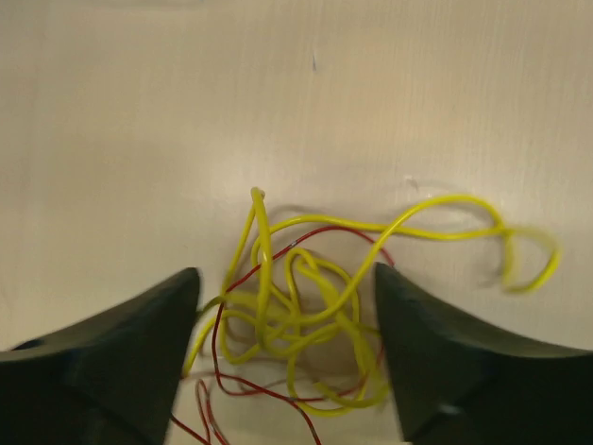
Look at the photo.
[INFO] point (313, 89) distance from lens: 16.5 cm
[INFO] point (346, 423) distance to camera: 16.0 cm
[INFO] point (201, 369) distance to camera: 17.0 cm
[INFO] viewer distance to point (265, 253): 15.8 cm
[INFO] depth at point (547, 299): 14.9 cm
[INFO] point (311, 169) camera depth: 16.5 cm
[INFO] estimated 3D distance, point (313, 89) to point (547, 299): 13.2 cm
